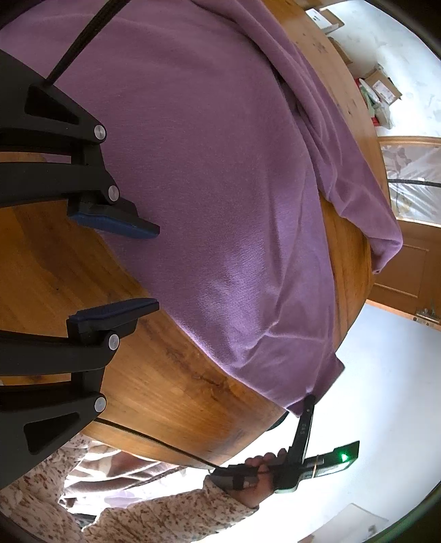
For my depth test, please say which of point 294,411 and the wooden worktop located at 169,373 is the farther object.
point 294,411
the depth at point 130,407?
15.0 centimetres
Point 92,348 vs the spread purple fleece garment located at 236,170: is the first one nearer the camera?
yep
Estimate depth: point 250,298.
17.8 centimetres
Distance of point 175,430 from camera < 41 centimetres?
yep
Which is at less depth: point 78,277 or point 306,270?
point 78,277
